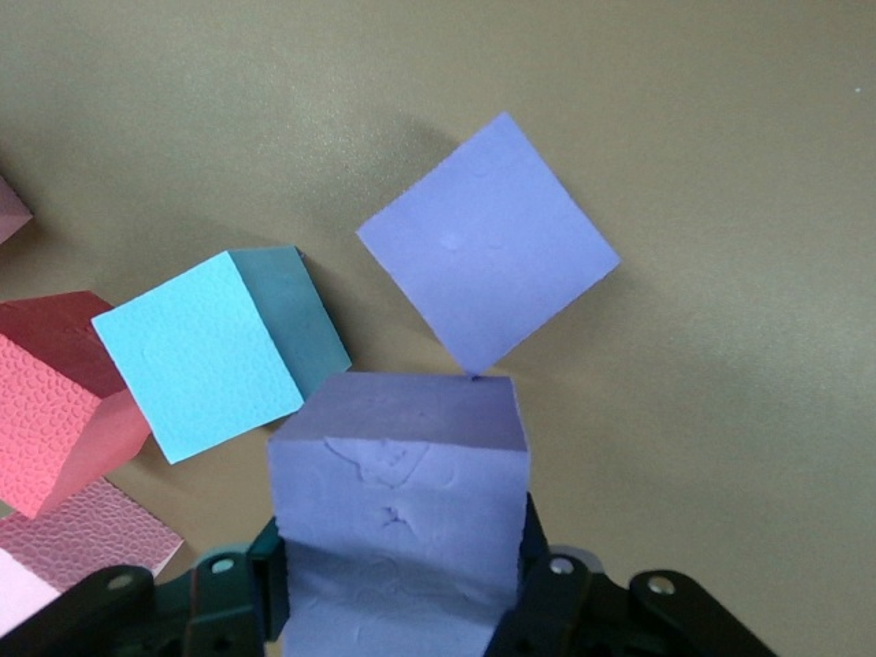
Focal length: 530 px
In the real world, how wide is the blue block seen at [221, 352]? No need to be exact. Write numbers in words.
Three inches.
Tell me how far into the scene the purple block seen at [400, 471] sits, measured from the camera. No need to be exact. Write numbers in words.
Five inches.
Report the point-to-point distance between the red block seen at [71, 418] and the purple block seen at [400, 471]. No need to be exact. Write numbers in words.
Six inches.
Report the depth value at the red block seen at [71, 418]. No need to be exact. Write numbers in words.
Eight inches.
